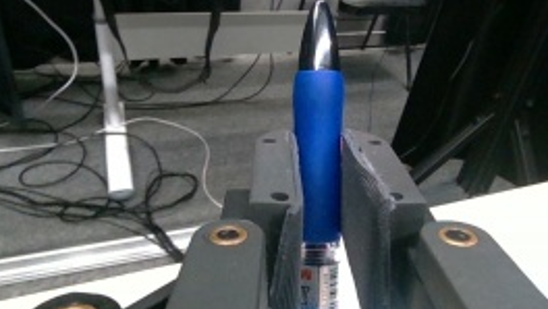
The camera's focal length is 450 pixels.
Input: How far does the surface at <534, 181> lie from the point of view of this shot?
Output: around 1.19 metres
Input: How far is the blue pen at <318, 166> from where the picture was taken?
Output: around 0.11 metres
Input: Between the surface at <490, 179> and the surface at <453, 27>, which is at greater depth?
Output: the surface at <490, 179>
